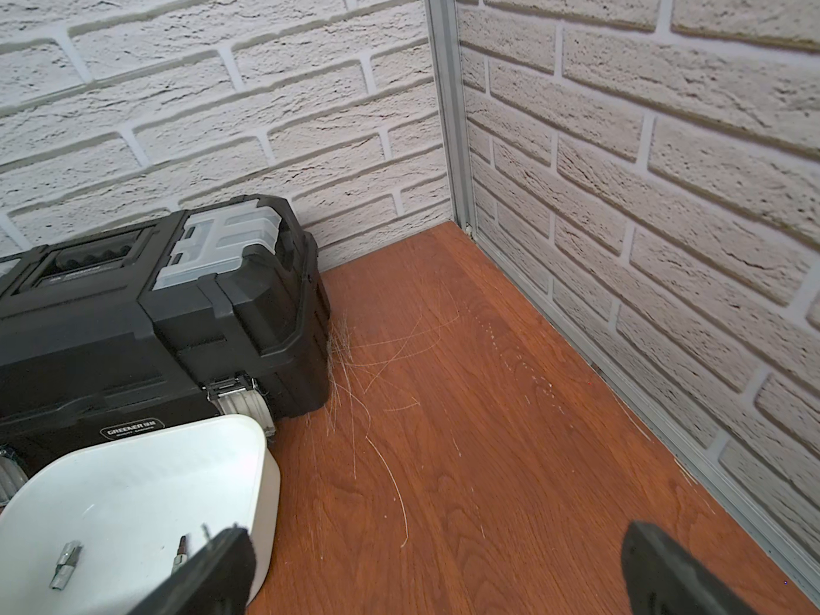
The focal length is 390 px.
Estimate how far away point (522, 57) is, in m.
0.419
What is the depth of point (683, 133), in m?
0.283
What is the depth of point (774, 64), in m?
0.219
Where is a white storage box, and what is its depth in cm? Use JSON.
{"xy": [129, 494], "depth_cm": 40.8}
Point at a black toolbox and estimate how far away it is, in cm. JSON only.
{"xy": [161, 323], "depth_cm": 34.0}
